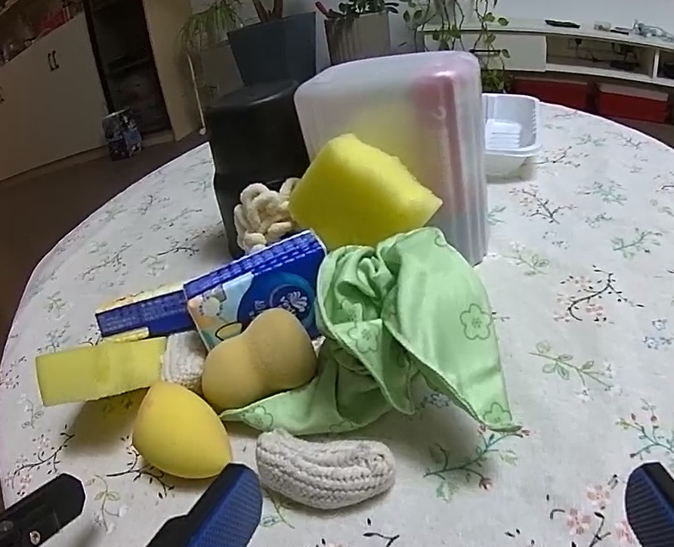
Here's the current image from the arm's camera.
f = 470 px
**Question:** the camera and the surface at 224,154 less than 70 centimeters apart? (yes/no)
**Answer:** Yes

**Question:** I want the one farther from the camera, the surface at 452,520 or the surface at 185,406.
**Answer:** surface at 185,406

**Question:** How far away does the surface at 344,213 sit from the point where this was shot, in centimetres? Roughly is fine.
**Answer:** 24

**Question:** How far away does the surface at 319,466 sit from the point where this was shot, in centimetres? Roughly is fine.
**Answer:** 16

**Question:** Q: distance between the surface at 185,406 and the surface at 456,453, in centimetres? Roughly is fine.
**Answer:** 12

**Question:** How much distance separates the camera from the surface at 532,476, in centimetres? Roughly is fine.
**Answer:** 16

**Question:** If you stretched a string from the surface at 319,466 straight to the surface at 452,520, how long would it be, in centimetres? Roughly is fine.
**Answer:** 6

